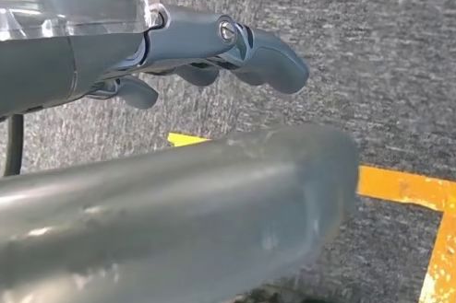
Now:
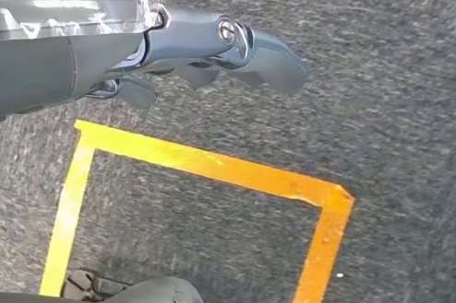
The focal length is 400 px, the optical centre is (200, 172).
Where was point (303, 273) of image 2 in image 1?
[423, 289]
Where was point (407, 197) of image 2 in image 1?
out of view
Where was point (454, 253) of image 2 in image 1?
out of view
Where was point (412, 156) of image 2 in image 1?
out of view
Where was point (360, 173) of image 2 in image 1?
out of view
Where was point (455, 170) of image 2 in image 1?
out of view
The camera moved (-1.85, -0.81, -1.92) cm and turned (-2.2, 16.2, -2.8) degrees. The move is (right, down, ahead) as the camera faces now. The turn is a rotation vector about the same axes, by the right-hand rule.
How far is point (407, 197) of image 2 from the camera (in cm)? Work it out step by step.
Same point in image 1: out of view, so can't triangulate
Depth ≈ 36.6 cm
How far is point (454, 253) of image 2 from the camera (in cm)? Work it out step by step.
Same point in image 1: out of view, so can't triangulate
Depth ≈ 36.4 cm
